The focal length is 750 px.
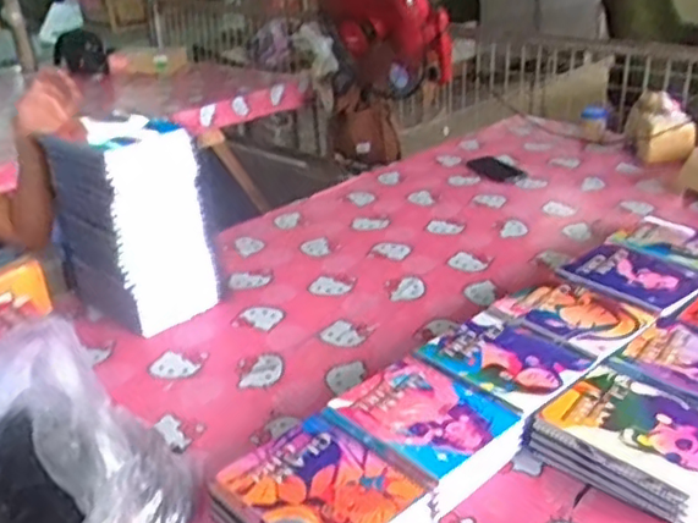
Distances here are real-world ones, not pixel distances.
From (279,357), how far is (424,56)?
160.3cm

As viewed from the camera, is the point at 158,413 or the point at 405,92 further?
the point at 405,92

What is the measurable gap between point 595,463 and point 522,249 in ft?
2.320

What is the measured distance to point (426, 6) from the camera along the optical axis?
2196mm

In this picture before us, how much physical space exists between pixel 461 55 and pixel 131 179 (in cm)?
167.8

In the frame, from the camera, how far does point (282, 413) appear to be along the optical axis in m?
1.023

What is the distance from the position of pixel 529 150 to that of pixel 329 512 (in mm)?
1596

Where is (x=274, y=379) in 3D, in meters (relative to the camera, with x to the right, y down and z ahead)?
(-0.110, 0.175, 1.115)

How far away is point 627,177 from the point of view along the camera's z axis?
182.5 cm

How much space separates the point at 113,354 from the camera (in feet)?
3.962

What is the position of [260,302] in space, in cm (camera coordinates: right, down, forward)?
(-15.6, 7.3, 133.7)

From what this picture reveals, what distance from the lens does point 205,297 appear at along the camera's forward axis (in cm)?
129.9

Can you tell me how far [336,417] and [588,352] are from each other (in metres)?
0.375

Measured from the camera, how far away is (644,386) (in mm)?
957

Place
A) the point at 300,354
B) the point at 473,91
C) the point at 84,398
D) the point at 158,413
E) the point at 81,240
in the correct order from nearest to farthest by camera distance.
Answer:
the point at 84,398, the point at 158,413, the point at 300,354, the point at 81,240, the point at 473,91

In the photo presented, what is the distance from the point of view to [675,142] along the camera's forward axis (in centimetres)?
197.6

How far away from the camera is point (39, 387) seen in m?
0.752

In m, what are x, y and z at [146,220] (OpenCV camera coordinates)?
(-0.318, -0.064, 1.188)

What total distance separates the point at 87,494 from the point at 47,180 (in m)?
0.763

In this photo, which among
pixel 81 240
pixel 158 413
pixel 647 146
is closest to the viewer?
pixel 158 413

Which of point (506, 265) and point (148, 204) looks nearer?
point (148, 204)

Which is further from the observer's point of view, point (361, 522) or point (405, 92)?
point (405, 92)

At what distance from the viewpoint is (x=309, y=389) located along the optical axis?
1076 millimetres
